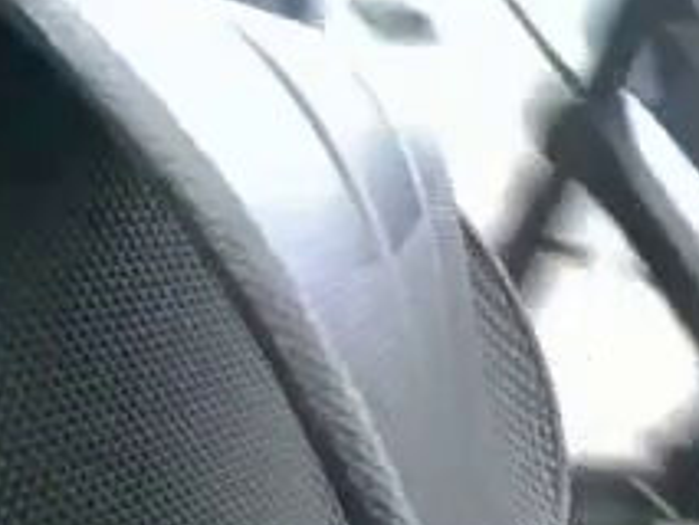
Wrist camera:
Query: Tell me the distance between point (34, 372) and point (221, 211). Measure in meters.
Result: 0.069
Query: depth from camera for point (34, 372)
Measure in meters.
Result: 0.136
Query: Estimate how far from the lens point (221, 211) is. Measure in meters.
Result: 0.077
